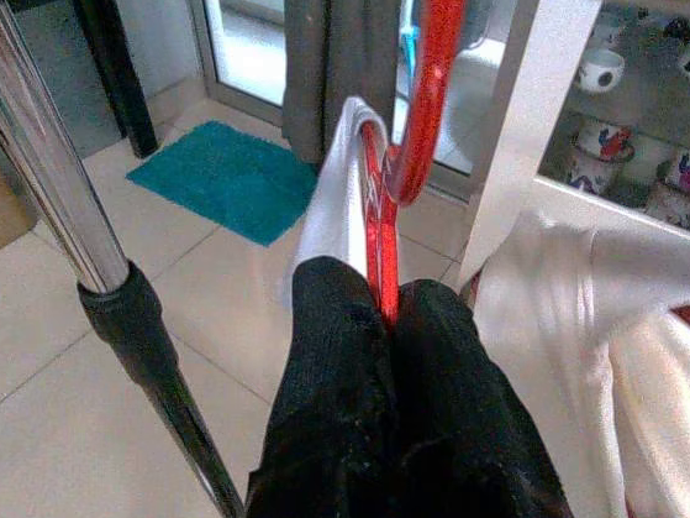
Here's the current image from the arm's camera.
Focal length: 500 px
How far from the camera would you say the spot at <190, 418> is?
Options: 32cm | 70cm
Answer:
32cm
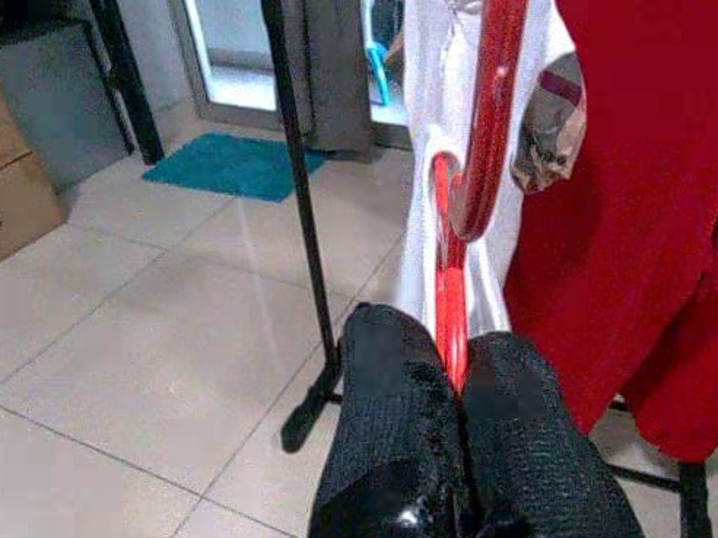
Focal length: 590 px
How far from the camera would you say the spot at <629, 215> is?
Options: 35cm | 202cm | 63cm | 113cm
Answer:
63cm
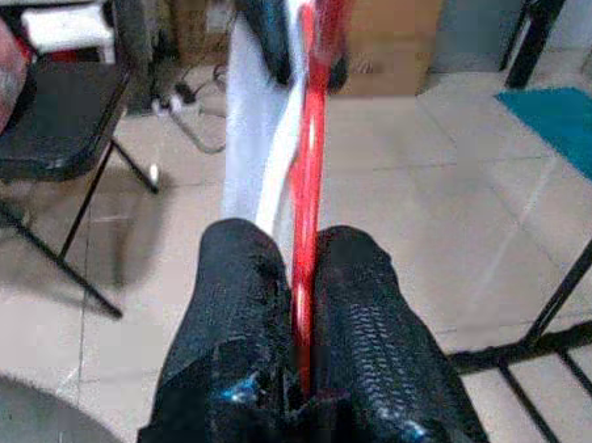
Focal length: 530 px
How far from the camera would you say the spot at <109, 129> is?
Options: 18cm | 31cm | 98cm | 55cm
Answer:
98cm
